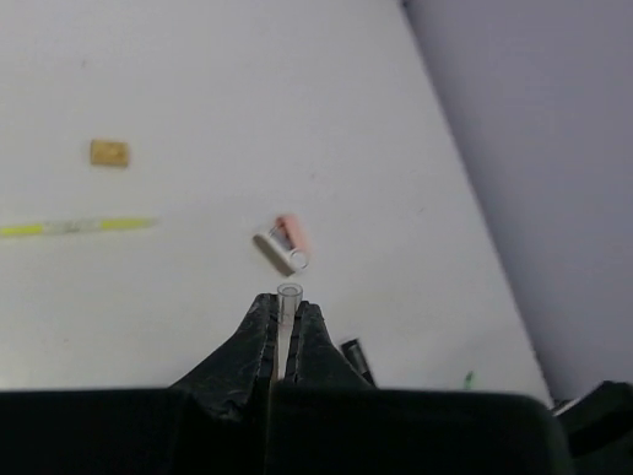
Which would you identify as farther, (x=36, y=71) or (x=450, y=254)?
(x=450, y=254)

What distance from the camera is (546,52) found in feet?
2.22

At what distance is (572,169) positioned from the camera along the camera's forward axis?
26.47 inches

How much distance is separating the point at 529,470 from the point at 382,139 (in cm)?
67.8

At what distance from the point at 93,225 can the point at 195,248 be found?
0.322 feet

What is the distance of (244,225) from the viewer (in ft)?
1.73

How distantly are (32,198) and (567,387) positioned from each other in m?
0.75

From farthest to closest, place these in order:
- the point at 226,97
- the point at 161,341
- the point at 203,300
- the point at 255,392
the point at 226,97 > the point at 203,300 > the point at 161,341 > the point at 255,392

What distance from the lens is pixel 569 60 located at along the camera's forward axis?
0.65m

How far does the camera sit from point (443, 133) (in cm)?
76.5

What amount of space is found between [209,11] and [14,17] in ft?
0.71

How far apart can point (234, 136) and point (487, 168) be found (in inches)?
16.84

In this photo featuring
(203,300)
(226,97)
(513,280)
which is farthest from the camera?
(513,280)

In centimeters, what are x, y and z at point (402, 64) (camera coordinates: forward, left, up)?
(76.5, -13.5, 27.0)

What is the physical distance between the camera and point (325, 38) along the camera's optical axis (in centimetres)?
69.0

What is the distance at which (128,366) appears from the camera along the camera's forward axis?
421 mm

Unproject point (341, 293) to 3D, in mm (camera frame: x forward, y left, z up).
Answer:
(566, -29, -67)

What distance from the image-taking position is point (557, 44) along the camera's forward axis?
663 mm

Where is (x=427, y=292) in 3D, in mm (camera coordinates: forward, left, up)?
(638, -147, -73)

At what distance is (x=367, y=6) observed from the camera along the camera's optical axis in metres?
0.77

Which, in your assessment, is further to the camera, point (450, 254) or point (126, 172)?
point (450, 254)

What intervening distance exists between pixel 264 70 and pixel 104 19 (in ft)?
0.62

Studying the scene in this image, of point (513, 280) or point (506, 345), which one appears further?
point (513, 280)
